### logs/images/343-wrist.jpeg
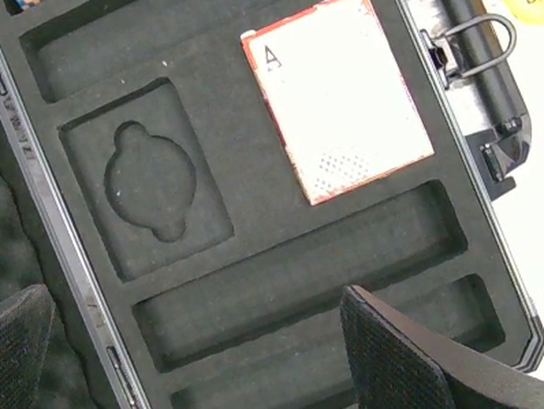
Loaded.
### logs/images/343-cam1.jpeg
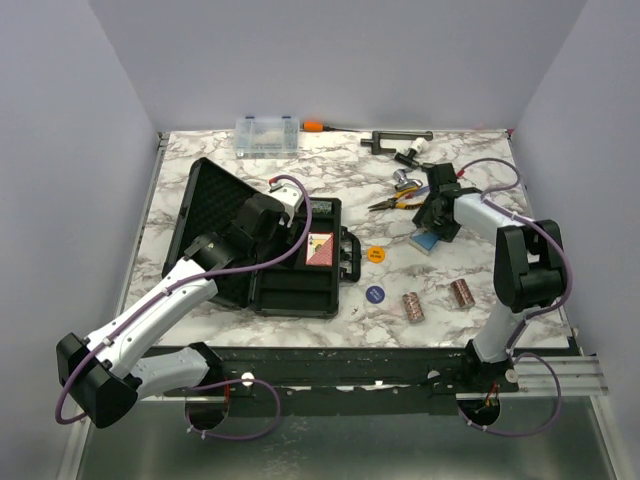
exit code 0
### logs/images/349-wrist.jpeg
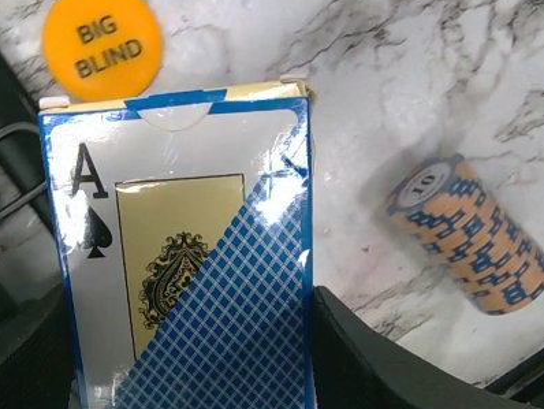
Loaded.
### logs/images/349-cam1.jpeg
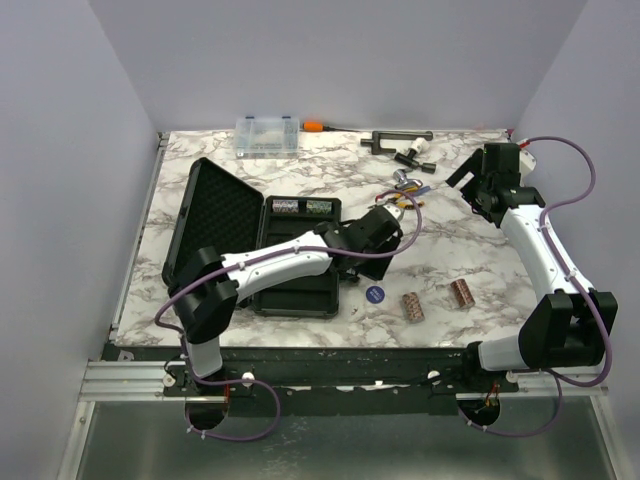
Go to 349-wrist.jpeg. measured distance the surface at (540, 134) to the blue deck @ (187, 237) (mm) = 212
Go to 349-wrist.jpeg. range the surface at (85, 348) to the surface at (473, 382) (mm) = 242
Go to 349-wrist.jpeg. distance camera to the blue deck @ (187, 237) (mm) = 131
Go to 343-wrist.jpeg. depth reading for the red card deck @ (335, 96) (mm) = 271
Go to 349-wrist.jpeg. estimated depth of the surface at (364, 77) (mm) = 250
